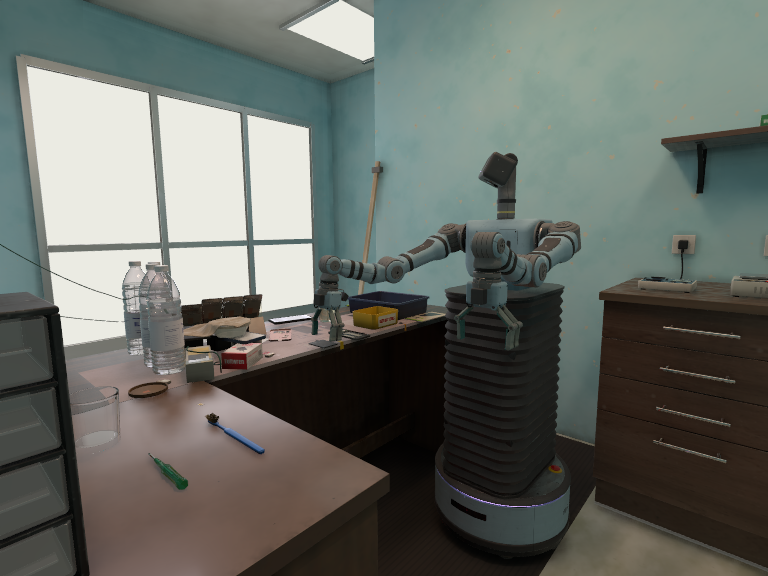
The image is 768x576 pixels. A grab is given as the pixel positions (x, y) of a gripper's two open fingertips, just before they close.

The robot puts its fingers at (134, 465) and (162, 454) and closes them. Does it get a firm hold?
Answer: No

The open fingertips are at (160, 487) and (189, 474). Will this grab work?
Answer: Yes

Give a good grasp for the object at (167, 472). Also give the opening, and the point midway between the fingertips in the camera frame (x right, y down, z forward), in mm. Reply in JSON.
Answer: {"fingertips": [[157, 479], [180, 469]], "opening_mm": 35, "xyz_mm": [-330, 286, 642]}

